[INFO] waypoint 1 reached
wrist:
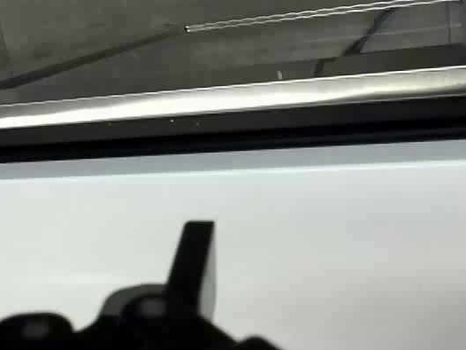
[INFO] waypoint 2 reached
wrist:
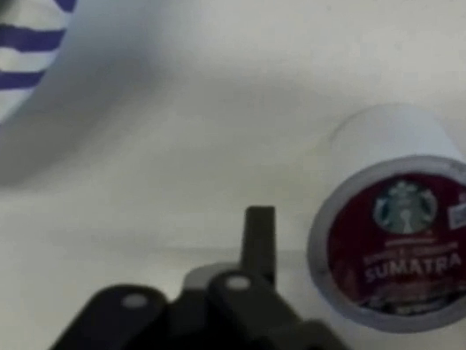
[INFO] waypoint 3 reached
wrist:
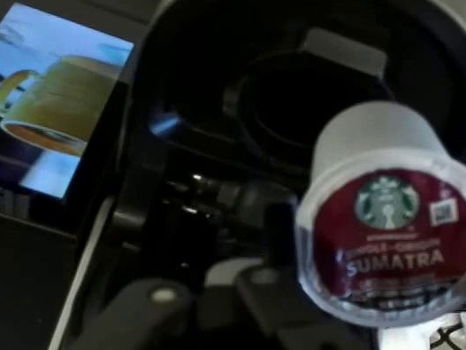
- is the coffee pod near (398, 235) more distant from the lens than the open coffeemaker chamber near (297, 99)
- No.
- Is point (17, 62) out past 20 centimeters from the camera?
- Yes.
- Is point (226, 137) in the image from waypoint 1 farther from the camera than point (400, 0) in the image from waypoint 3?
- Yes.
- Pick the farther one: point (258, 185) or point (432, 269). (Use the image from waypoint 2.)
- Point (258, 185).
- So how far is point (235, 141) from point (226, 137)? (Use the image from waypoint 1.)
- ~0.8 centimeters.
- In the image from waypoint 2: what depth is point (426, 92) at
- ~18.0 centimeters.
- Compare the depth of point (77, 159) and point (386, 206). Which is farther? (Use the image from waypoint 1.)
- Point (77, 159).
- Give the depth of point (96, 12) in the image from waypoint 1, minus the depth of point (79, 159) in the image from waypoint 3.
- 110.1 centimeters.
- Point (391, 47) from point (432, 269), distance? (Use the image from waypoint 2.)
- ~6.1 centimeters.
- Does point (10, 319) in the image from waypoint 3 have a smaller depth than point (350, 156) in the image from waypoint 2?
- No.
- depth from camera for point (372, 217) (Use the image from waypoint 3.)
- ~14.3 centimeters.
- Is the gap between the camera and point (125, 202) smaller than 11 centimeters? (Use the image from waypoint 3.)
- No.
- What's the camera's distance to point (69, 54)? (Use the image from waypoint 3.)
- ~29.4 centimeters.
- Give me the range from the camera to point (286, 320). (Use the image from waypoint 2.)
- ~11.0 centimeters.
